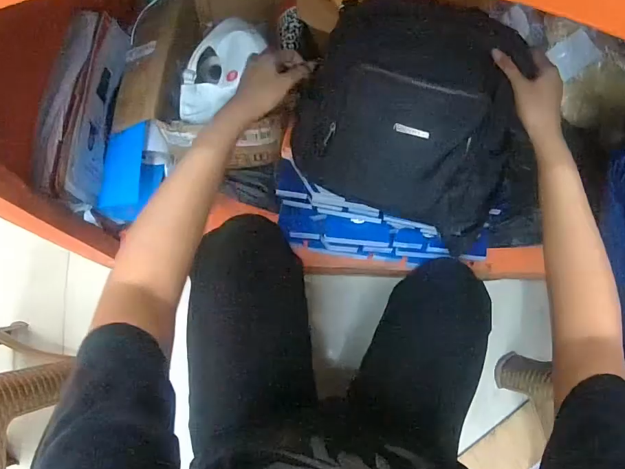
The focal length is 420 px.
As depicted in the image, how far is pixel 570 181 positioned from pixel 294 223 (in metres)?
0.464

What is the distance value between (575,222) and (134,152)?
633 mm

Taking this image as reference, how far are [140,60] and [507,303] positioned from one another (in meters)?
0.941

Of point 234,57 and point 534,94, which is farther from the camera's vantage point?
point 234,57

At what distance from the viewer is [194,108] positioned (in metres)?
0.634

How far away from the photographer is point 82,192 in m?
0.606

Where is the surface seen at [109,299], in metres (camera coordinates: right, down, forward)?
(-0.168, 0.049, 0.317)

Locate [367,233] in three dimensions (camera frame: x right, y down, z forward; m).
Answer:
(0.096, -0.002, 0.735)

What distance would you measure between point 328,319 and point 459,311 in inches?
13.27

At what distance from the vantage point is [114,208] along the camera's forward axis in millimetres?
648

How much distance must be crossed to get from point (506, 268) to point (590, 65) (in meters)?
0.519

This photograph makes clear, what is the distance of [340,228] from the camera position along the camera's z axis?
73.0cm

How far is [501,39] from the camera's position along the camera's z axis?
1.384 ft

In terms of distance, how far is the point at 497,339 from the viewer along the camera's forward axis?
3.015 feet

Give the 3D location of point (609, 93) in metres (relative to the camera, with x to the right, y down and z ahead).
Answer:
(0.675, -0.350, 0.768)

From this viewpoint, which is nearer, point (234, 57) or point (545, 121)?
point (545, 121)

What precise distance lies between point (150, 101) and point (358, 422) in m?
0.581

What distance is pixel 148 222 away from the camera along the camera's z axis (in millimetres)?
356

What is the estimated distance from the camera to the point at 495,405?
871mm

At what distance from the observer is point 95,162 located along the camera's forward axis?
2.102 feet
